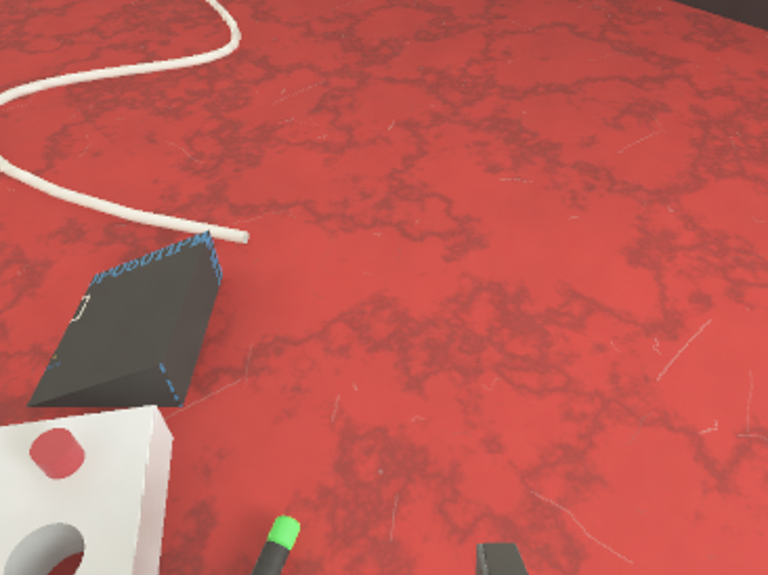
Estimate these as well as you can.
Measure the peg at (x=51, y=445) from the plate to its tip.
10 mm
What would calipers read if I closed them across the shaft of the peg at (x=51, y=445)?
12 mm
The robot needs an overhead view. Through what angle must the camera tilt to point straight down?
45°
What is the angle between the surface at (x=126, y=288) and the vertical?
66°
